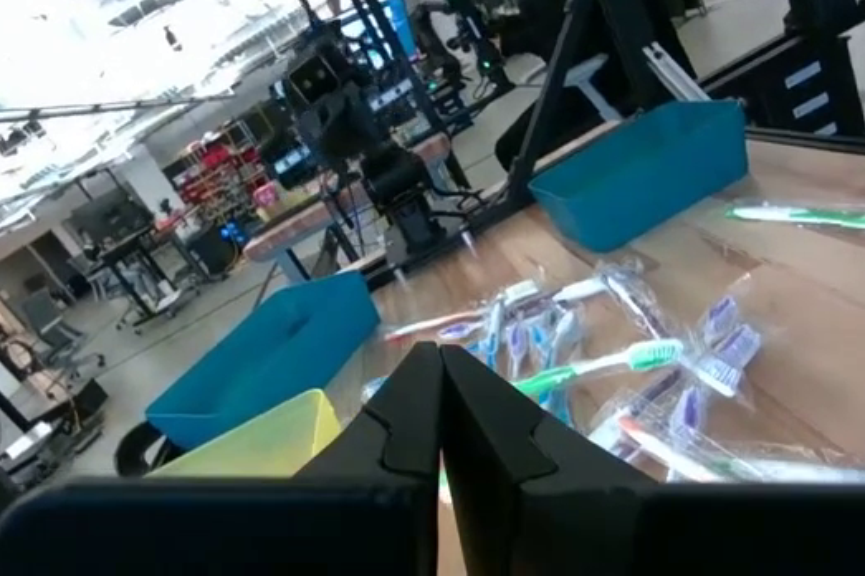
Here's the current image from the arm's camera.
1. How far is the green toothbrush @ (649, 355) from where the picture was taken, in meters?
0.343 meters
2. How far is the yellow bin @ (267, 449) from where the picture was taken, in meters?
0.466 meters
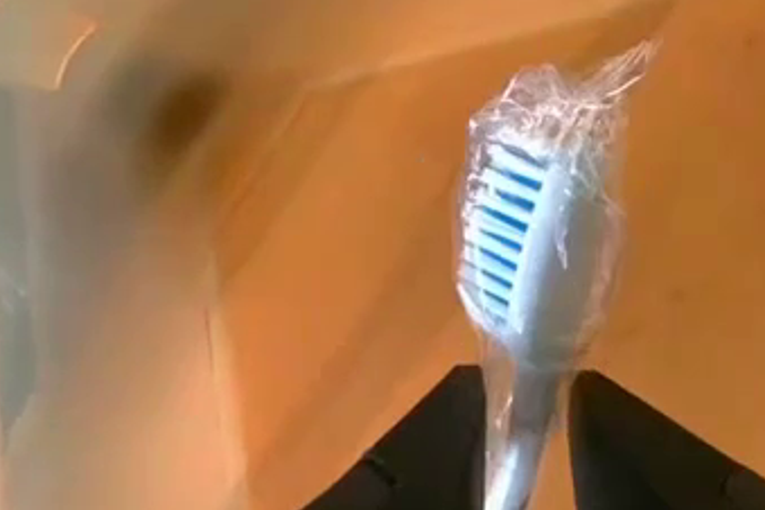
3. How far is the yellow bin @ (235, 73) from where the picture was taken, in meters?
0.198 meters
